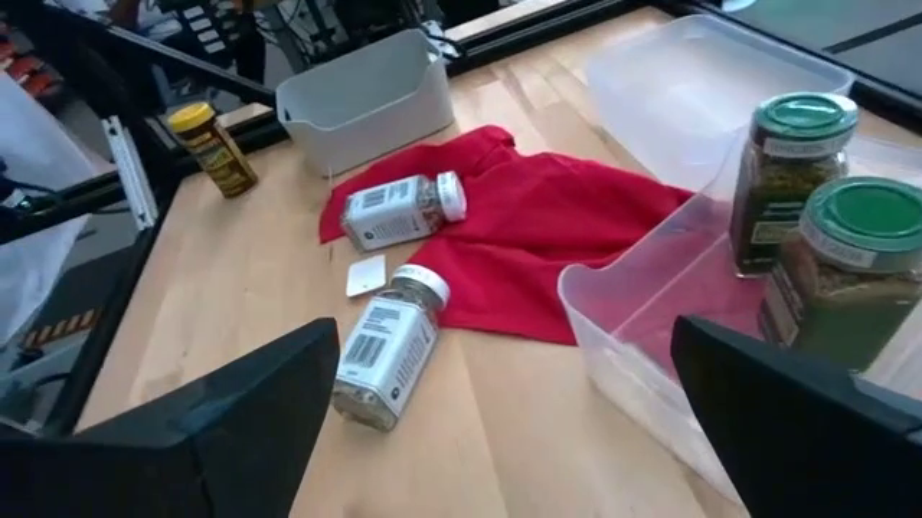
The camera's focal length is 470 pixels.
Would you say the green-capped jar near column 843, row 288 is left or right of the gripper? Right, I think.
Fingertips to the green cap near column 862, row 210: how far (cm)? Distance is 17.5cm.
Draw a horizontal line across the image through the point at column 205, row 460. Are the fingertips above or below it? The fingertips appear above the point at column 205, row 460 in the image.
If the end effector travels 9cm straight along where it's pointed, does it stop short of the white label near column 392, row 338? Yes.
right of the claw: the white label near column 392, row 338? No.
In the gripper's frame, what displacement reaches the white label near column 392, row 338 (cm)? Shift 5.5cm to the left, 9.7cm down and 16.7cm forward.
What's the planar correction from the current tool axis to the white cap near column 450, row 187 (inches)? The alignment correction needed for the white cap near column 450, row 187 in the gripper frame is 0.8in to the left and 1.1in down.
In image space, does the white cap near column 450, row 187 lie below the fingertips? No.
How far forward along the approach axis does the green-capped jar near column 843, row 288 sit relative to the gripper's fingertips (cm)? About 8.2cm along the axis.
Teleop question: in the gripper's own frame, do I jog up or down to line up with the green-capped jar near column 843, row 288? Go down.
